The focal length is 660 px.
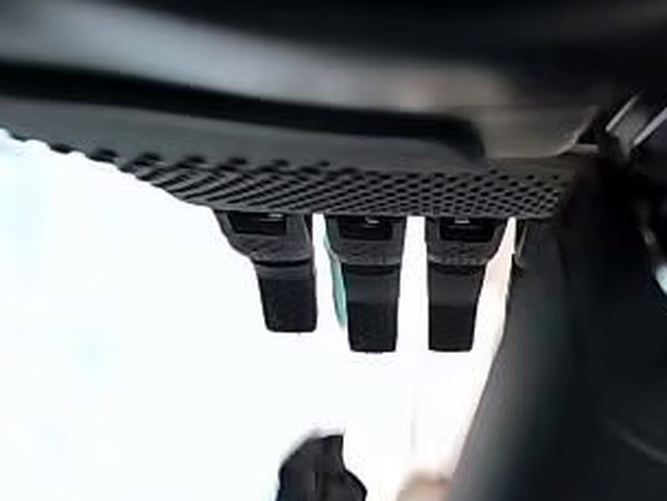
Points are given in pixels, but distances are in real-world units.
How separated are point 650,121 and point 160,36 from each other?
0.040 meters

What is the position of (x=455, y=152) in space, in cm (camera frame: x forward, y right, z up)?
(6.3, 1.2, 0.9)

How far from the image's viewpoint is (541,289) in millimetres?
59

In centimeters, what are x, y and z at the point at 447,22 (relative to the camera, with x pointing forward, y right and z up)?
(5.1, 0.9, 1.7)

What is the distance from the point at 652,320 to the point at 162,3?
0.145ft

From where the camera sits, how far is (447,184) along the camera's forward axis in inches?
3.01

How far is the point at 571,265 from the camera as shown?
5.7 centimetres

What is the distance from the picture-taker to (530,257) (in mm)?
63

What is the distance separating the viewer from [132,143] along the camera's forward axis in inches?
2.75

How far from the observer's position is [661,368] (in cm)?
4.9

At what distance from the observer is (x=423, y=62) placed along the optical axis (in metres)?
0.054

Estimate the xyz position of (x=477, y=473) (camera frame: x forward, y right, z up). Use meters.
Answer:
(0.060, 0.014, -0.021)

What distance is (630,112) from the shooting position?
56mm

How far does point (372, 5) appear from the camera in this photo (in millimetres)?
51

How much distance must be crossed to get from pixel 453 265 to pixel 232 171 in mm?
82
